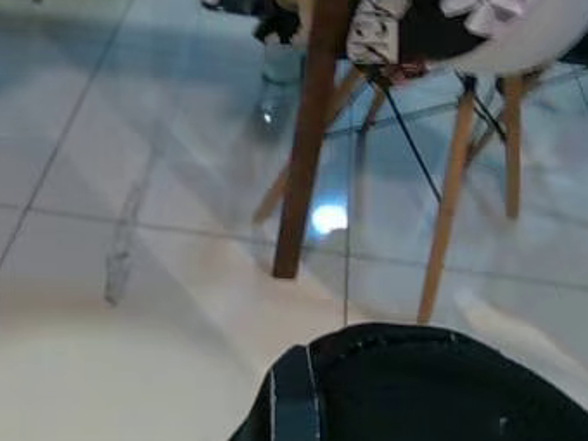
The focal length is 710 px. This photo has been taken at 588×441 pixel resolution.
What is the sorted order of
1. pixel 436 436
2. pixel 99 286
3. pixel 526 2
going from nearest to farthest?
pixel 436 436 < pixel 526 2 < pixel 99 286

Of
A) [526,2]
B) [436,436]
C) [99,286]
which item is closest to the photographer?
[436,436]

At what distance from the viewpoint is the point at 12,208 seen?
3.771 ft

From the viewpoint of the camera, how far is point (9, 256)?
1077 mm

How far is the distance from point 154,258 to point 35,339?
22.4 cm

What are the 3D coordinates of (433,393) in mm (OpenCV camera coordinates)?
(21, 26, 105)

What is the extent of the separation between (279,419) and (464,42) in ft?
2.490

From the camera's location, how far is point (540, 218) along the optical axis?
4.249 ft

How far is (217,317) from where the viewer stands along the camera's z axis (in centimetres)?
104.5

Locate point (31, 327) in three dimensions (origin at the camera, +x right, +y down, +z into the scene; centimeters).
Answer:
(-37.3, 15.3, 99.1)

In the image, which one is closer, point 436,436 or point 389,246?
point 436,436

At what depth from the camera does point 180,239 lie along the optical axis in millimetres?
1149

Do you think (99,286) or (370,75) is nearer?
(370,75)

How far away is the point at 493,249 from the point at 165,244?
22.00 inches

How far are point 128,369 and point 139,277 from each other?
6.60 inches

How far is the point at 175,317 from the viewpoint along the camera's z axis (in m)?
1.036

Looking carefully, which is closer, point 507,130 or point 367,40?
point 367,40

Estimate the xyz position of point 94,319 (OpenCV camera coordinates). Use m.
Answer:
(-0.290, 0.144, 1.015)

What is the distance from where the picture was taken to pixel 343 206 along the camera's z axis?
125.3 cm

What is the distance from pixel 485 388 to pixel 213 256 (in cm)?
103.5

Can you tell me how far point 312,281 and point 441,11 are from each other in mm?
485

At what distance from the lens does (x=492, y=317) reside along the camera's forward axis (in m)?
1.117

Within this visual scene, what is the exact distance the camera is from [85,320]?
1.010 m
